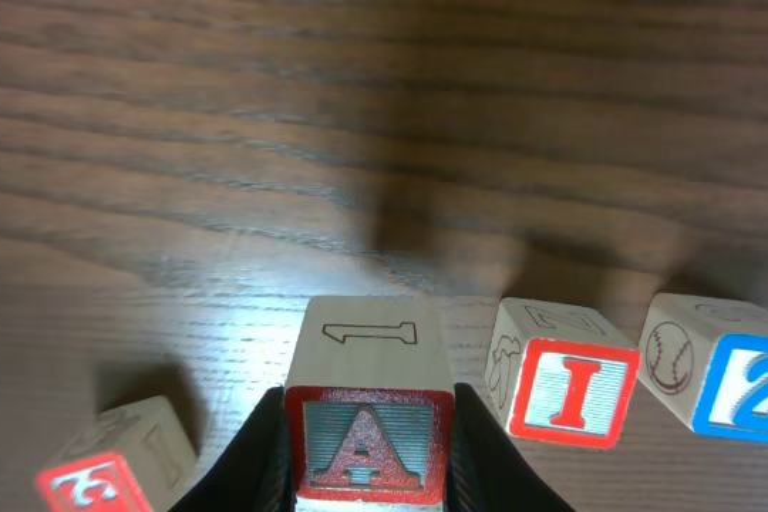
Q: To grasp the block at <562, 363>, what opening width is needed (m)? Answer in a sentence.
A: The block at <562, 363> is roughly 0.041 m across.
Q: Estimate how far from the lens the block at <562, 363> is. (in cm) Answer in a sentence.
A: The block at <562, 363> lies at roughly 11.7 cm from the camera.
